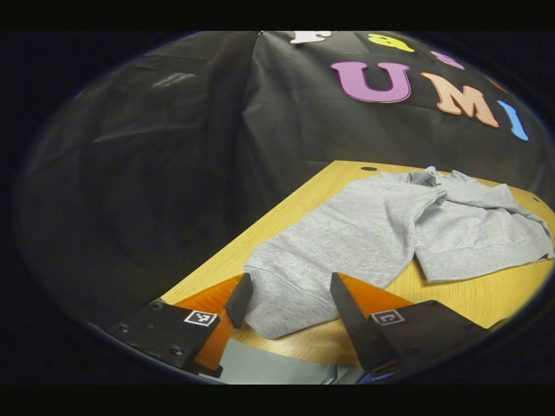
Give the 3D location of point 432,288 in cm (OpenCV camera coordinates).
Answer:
(14.6, 8.7, 11.3)

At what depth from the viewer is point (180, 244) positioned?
1.639 feet

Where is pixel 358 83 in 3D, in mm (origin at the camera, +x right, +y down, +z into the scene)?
(288, -538, 495)

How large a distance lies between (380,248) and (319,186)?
24.5cm

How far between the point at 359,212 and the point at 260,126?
0.640 meters

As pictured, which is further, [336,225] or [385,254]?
[336,225]

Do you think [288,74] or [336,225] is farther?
[288,74]

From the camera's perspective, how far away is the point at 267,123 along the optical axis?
28.17 inches

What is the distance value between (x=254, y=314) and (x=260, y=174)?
30.17 inches

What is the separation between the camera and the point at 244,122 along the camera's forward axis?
26.98 inches

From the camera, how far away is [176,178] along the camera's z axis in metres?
0.431

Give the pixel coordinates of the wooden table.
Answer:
[478,294]

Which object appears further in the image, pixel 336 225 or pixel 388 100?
pixel 388 100

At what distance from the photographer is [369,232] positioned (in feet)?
0.699

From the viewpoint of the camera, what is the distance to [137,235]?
37.1 cm

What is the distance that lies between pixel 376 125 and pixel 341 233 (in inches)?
23.58

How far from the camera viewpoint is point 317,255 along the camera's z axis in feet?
0.614

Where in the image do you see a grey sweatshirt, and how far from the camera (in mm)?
(385,231), 209 mm

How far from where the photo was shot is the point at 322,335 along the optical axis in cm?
10.2
